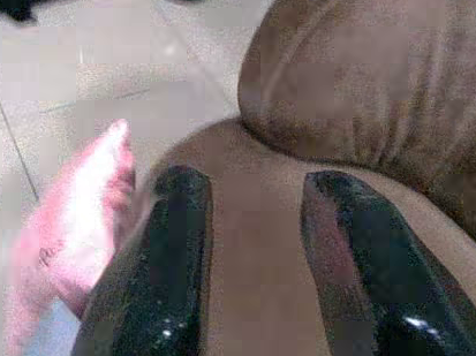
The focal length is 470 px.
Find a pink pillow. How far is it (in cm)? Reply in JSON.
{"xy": [73, 230], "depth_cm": 56.3}
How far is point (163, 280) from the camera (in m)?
0.06
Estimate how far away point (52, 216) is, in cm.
59.1
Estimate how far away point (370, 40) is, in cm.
56.7
